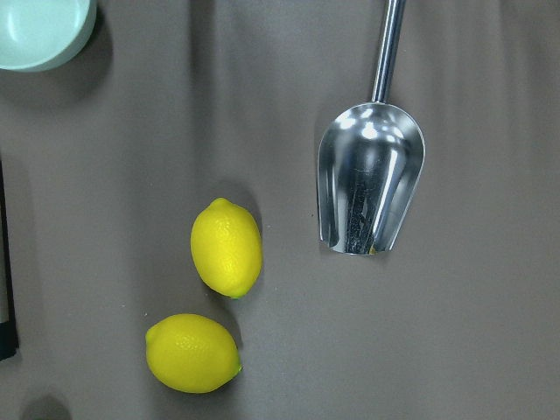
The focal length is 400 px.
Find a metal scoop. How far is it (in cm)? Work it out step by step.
Pixel: (372, 146)
Edges: (328, 127), (418, 127)
Apparent span = 418 - 328 = 90 px
Real span ≈ 8.1 cm
Distance = focal length × real span / apparent span = 400 × 8.1 / 90 = 36.0 cm
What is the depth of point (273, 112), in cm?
40.8
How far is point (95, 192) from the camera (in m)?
0.408
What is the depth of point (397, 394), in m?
0.416
